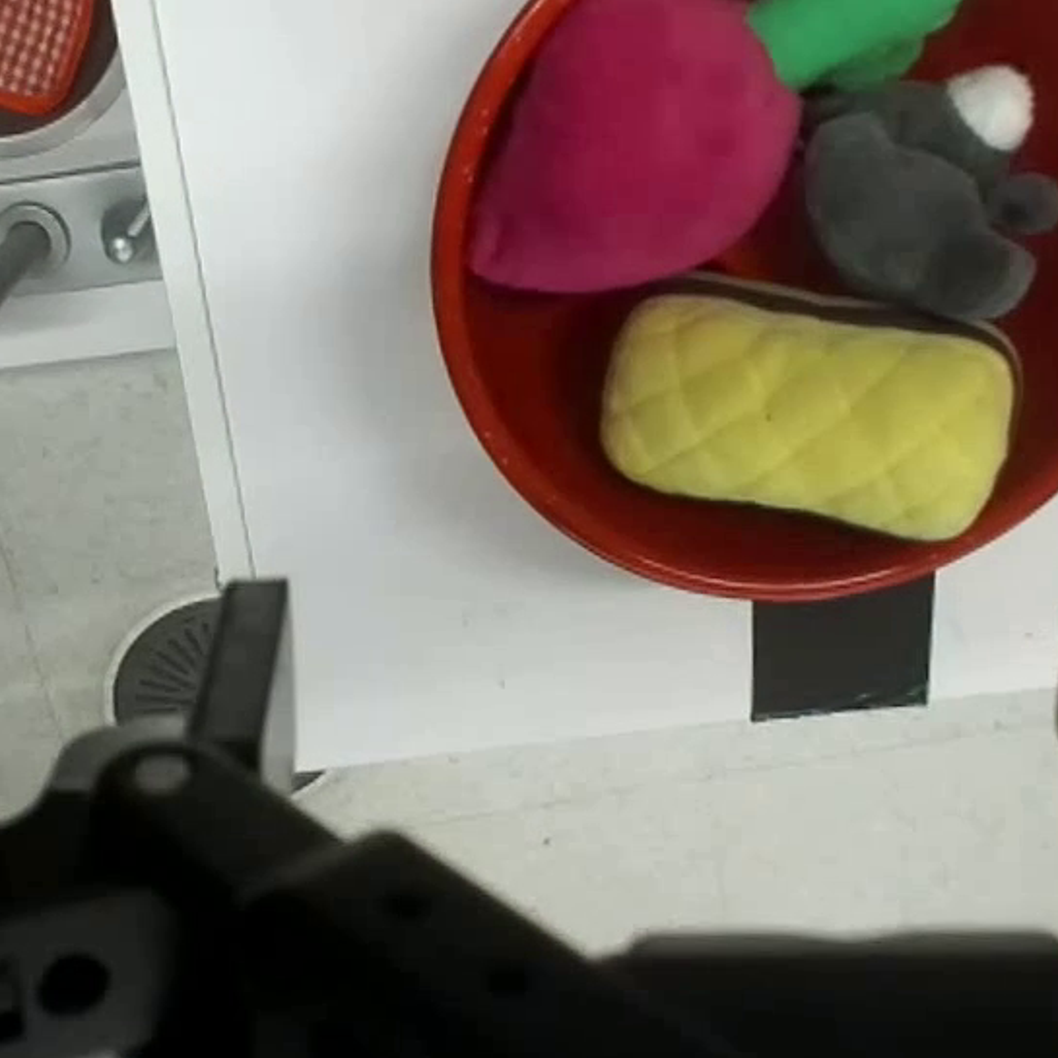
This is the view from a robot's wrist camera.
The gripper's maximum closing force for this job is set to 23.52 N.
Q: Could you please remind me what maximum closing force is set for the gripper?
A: The maximum closing force is set to 23.52 N.
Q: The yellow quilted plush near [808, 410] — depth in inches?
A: 11.5 in.
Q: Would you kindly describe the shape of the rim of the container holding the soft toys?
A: The rim is rounded, like a circle.
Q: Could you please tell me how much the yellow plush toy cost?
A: Sorry, I can't tell from the photo.
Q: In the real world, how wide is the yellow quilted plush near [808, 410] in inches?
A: 1.6 in.
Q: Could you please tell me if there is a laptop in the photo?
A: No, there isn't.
